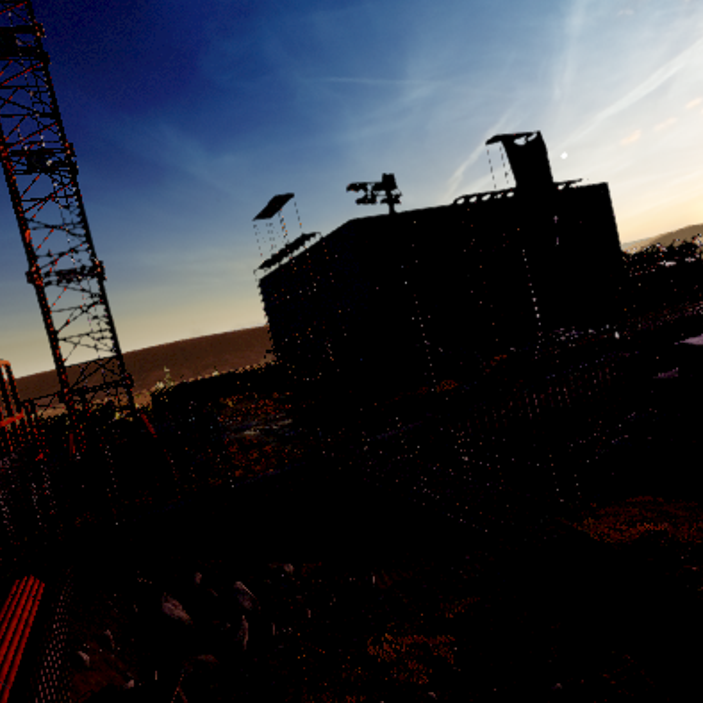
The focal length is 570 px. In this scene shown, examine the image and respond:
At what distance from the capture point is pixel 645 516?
10884 millimetres

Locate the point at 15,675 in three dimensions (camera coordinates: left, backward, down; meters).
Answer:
(6.04, -11.02, 5.88)

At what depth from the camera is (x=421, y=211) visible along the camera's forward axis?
132 feet

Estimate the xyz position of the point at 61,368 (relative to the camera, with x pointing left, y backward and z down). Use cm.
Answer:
(1274, -2656, 72)

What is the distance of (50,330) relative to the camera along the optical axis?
24.4m

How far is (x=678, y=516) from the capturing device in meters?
10.8

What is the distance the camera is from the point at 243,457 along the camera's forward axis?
26.0m

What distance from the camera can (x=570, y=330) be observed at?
32.5 metres

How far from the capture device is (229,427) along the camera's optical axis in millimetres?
39354

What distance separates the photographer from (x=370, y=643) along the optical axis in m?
9.54

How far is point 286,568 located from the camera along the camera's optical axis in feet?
68.2
